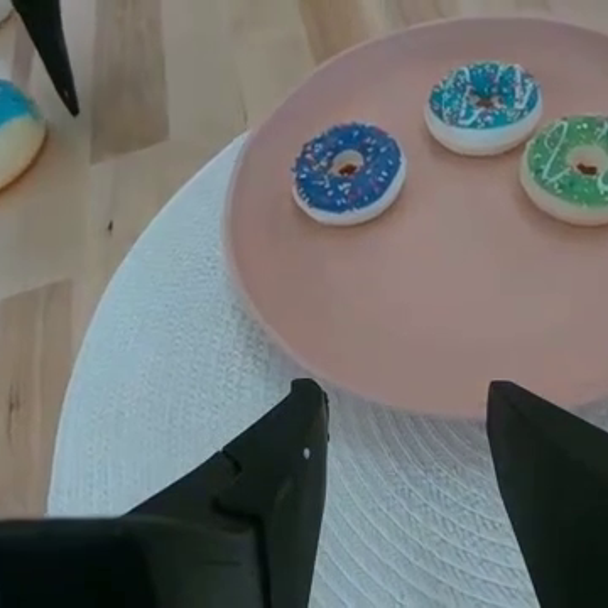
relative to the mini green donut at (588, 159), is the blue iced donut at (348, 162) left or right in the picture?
left
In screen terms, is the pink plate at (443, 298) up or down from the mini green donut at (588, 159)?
down
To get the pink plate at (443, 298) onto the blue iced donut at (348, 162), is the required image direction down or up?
up
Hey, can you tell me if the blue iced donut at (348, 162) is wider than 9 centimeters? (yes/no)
No
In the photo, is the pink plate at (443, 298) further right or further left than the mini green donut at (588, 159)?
left
